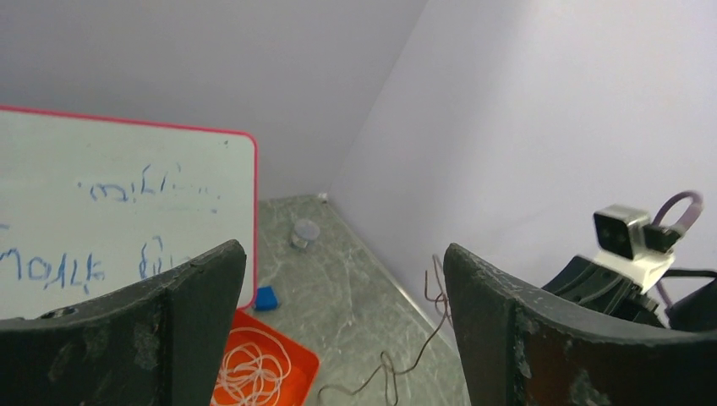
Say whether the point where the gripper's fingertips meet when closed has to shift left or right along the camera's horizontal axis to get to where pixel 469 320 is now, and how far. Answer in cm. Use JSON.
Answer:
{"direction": "right", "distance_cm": 4.1}

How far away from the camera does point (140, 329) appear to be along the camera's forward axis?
0.255 feet

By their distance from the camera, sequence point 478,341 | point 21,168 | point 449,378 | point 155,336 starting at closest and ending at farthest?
point 155,336 < point 478,341 < point 21,168 < point 449,378

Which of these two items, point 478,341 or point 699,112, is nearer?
point 478,341

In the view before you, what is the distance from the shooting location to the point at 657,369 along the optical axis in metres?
0.047

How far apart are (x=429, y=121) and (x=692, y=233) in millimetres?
522

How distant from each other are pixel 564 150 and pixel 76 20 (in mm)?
791

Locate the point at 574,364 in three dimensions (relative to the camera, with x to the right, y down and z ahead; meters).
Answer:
(0.036, 0.026, 0.060)

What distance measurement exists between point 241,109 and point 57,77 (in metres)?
0.286

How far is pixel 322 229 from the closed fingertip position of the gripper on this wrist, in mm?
811

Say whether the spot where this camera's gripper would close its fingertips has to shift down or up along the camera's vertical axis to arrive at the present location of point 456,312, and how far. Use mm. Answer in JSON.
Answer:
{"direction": "down", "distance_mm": 20}

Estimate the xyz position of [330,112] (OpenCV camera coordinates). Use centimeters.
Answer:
(-6.5, -22.3, 87.5)

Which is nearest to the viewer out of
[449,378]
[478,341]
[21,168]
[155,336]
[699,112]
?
[155,336]

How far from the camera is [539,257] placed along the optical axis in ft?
2.416

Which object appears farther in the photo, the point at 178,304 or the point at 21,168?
the point at 21,168

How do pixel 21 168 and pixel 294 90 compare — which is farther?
pixel 294 90

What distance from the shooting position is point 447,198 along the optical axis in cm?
85.3

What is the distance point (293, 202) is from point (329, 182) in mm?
138

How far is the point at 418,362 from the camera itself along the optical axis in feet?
2.463

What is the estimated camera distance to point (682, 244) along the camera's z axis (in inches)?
22.93

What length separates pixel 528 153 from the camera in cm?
72.4

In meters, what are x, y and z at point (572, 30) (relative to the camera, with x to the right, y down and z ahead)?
(0.387, -0.315, 0.649)

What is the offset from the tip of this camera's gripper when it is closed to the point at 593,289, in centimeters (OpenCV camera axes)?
(20.7, 5.4, 15.9)

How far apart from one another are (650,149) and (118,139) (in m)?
0.818

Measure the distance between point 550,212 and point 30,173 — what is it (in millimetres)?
825

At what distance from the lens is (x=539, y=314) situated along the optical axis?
7.7 cm

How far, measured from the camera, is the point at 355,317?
770 mm
